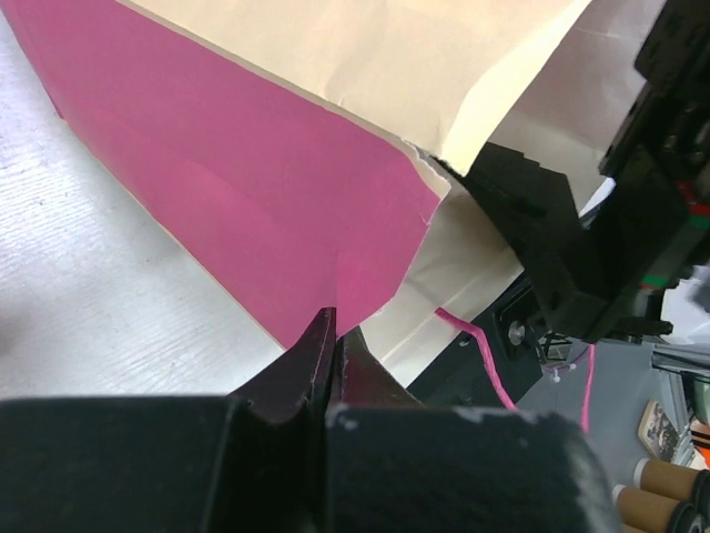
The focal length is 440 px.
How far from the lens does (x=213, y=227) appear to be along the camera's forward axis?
0.547 feet

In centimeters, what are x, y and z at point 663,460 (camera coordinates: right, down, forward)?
(55.2, 33.5, 76.5)

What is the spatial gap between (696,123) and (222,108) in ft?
0.540

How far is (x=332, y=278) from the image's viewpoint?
0.130 metres

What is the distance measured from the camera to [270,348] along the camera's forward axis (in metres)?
0.360

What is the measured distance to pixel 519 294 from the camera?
0.544 metres

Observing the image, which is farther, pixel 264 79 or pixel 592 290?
pixel 592 290

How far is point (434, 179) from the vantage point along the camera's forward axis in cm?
9.4

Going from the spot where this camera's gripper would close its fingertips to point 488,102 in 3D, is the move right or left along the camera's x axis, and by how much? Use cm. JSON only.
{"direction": "right", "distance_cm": 3.3}

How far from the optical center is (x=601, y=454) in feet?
2.195

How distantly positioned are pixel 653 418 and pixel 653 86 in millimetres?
782

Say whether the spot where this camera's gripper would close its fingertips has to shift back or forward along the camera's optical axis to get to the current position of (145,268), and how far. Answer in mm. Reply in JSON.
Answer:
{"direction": "forward", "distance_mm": 156}

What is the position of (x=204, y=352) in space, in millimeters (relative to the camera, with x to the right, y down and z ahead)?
(-112, 61, 330)

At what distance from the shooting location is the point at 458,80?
0.091m

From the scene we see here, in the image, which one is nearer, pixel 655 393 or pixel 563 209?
pixel 563 209

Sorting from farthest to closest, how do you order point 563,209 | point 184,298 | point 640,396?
point 640,396, point 184,298, point 563,209

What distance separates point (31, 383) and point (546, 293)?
30.1 centimetres

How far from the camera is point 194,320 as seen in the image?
0.325 meters

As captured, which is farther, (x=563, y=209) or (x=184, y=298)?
(x=184, y=298)

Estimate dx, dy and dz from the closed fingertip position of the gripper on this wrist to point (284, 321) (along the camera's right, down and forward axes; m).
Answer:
(-0.020, 0.001, 0.011)

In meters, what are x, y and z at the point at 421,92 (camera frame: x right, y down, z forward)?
(0.015, -0.038, 0.093)

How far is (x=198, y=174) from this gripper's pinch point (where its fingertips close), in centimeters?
7.3

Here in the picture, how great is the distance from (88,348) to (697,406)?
3.503 feet

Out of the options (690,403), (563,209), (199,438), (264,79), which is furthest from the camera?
(690,403)

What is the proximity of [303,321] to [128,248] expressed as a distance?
0.668 feet

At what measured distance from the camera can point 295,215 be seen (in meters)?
0.129

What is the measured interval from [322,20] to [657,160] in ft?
0.430
